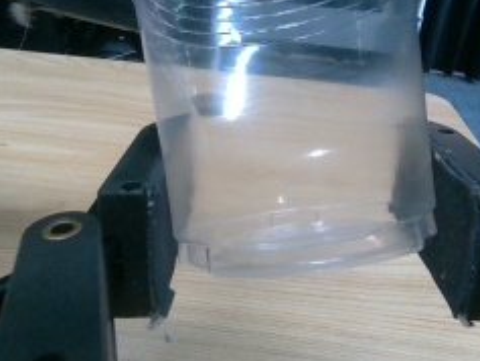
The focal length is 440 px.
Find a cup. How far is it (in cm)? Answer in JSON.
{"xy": [288, 82], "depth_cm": 7.4}
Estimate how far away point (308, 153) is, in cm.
7.6
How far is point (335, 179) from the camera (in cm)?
7.6
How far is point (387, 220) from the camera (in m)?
0.077
